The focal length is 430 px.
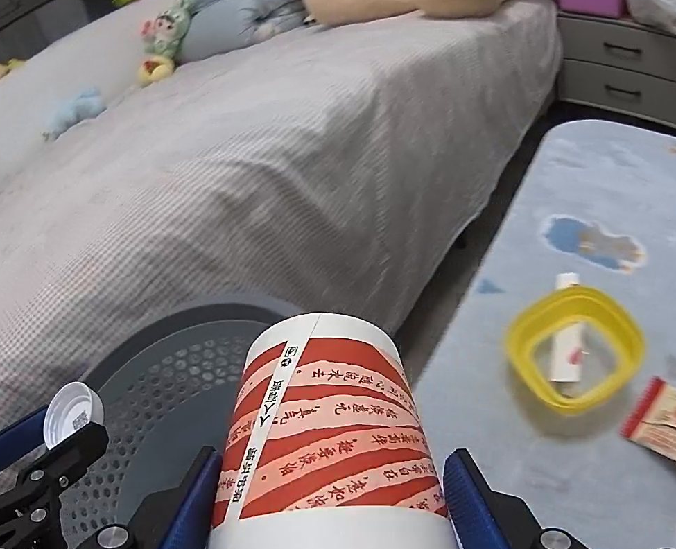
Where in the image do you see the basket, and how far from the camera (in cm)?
(168,382), 35.9 cm

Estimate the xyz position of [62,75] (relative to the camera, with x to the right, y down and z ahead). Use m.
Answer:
(-1.123, -0.894, 1.373)

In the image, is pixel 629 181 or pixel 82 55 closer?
pixel 629 181

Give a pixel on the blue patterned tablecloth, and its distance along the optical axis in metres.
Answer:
(647, 216), 0.300 metres

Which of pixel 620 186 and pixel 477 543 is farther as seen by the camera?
pixel 620 186

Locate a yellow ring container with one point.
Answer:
[575, 355]

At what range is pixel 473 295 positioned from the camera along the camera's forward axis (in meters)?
0.284

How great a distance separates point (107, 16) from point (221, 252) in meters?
1.811

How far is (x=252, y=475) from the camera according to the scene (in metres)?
0.087

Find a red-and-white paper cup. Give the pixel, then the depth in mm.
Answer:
(328, 438), 91 mm

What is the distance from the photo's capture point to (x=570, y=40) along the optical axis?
1.097 meters

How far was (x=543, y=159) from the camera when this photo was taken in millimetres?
398

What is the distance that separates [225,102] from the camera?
25.03 inches

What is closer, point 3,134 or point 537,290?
point 537,290

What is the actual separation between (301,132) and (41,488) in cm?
45.6

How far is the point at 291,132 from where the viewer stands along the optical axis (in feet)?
1.608

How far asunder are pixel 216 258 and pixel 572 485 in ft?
1.228

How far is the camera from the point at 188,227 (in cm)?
40.8

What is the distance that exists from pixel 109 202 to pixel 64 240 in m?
0.070

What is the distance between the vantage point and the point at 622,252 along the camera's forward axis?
0.910 ft

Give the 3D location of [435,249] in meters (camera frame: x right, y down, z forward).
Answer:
(0.181, -0.050, 0.787)

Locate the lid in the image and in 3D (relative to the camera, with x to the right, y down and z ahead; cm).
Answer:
(75, 414), at (-14.4, 7.0, 19.0)
